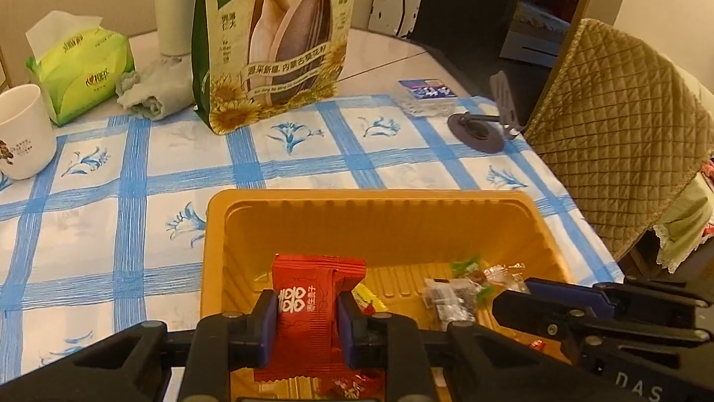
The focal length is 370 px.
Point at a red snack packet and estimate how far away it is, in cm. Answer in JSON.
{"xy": [308, 285], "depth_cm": 14.0}
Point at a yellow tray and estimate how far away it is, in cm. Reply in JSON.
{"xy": [407, 236], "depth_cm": 29.1}
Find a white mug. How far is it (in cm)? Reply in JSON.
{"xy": [14, 124], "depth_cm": 28.1}
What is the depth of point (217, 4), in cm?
28.5
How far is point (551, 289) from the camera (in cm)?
16.3
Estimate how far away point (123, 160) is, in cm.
36.1
